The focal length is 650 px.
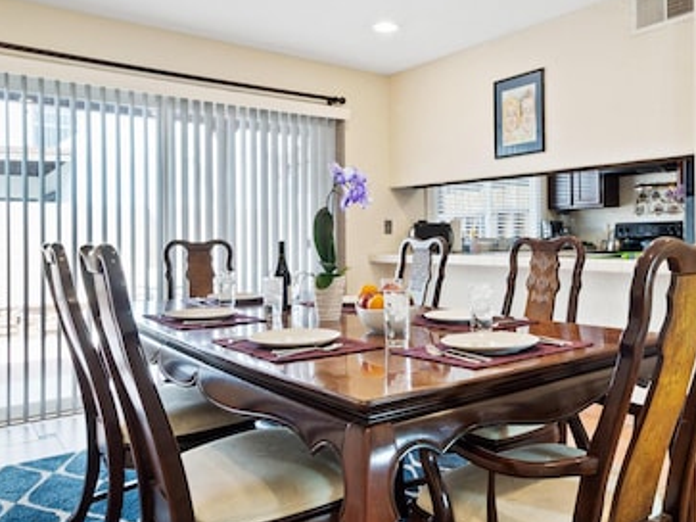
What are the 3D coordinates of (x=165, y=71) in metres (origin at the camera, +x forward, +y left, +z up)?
(4.38, 1.16, 1.21)

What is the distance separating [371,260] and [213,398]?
3734 mm

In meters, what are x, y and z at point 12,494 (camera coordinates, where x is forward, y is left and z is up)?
(2.80, 1.40, -0.98)

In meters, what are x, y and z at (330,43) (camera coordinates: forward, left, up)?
(4.63, 0.10, 1.51)

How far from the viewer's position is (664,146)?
3448 millimetres

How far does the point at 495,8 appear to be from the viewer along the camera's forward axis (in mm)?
3925

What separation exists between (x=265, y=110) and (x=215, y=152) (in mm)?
501

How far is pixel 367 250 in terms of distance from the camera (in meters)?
5.32

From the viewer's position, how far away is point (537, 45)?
4179 millimetres

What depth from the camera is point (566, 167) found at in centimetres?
398

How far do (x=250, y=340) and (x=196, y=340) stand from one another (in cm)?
22

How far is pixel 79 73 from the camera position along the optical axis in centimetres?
403

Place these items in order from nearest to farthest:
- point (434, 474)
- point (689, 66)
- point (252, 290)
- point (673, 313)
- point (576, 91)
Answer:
point (673, 313), point (434, 474), point (689, 66), point (576, 91), point (252, 290)

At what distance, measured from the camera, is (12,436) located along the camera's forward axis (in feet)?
12.0

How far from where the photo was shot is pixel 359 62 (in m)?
5.10

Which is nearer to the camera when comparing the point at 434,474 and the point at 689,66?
the point at 434,474

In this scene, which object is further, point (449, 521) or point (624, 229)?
point (624, 229)

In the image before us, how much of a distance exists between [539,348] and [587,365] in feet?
0.44

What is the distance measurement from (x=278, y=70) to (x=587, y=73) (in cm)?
221

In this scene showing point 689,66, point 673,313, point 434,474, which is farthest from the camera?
point 689,66

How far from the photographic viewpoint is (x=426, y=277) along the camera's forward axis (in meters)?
3.26

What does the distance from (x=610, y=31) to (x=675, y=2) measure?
0.43 m
